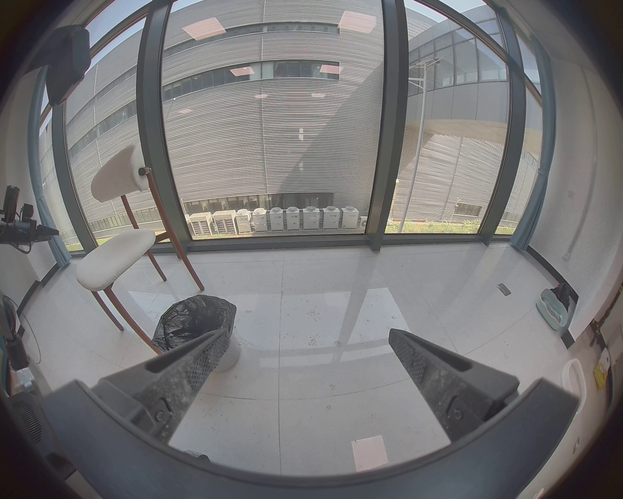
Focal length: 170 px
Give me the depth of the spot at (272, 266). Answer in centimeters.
Roughly 104.1 centimeters.

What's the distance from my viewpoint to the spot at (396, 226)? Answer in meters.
1.248 meters from the camera.

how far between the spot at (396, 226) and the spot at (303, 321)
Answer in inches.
My estimate is 40.5 inches.

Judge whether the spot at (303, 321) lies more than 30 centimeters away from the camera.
yes

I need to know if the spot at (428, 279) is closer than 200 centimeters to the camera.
yes

